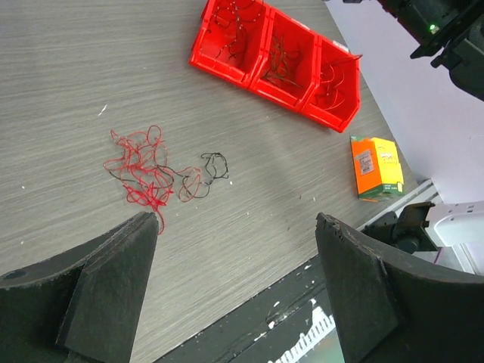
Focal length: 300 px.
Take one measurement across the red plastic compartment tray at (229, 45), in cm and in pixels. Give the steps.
Real size ≈ 12.1 cm
Edge pixels: (201, 29), (264, 47)
Apparent size = sqrt((264 - 201)^2 + (47 - 29)^2) = 66 px
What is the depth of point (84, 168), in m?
0.430
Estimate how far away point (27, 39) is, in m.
0.444
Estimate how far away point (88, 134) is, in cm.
44.5
